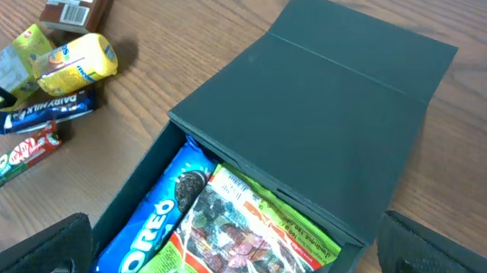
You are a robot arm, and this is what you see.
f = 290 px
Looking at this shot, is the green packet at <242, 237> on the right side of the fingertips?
Yes.
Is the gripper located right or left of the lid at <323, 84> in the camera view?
left
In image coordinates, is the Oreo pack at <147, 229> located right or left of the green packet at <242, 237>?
left
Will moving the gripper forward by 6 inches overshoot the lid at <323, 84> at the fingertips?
No.
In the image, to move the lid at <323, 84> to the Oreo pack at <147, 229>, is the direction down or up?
down
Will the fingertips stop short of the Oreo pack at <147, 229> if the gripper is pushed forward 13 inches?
No.
